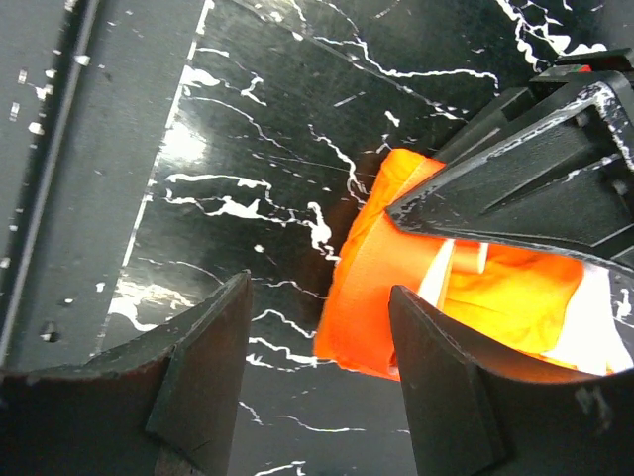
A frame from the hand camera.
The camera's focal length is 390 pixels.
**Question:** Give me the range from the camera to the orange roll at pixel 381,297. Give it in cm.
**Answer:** I'd estimate 15.8 centimetres.

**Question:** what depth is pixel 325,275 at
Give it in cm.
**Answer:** Approximately 19.3 centimetres.

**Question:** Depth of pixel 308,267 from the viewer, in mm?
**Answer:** 190 millimetres from the camera.

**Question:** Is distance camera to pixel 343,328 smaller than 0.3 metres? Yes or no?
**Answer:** Yes.

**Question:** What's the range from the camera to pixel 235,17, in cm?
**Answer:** It's 15.4 centimetres away.

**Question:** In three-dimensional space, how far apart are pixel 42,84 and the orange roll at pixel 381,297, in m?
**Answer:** Approximately 0.154 metres.

